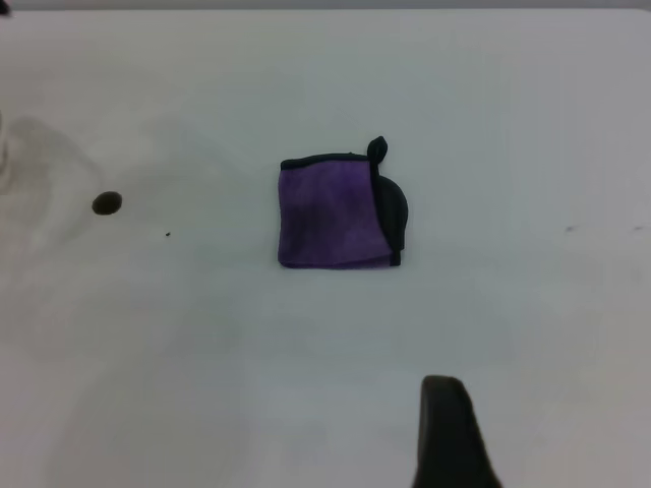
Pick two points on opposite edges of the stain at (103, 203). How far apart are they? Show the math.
Actual size ≈ 2.8 cm
Opposite edges: (93, 203), (121, 203)
Size in pixels = 121 - 93 = 28 px
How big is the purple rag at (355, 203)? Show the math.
Actual size ≈ 12.0 cm
Opposite edges: (280, 203), (406, 203)
Size in pixels = 406 - 280 = 126 px
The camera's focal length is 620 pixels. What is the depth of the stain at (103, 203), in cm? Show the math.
Depth = focal length * actual size / size in pixels = 620 * 2.8 / 28 = 62.0 cm
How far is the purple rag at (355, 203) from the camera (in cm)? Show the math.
Depth = focal length * actual size / size in pixels = 620 * 12.0 / 126 = 59.0 cm
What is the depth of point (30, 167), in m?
0.64
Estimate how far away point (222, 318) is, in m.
0.53
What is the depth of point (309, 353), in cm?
51.2
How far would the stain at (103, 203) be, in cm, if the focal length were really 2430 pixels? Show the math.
Depth = focal length * actual size / size in pixels = 2430 * 2.8 / 28 = 243.0 cm
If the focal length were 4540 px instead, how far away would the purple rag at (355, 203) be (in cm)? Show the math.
Depth = focal length * actual size / size in pixels = 4540 * 12.0 / 126 = 432.4 cm
